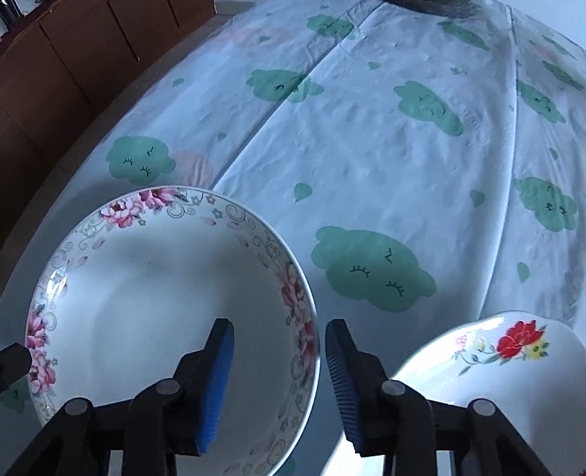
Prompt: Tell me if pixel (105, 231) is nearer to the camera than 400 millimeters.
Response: yes

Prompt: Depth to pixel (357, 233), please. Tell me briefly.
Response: Measured from the camera, pixel (357, 233) is 176 millimeters away.

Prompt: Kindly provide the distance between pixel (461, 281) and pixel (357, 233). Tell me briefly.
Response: Pixel (357, 233) lies at a distance from pixel (461, 281) of about 67 millimeters.

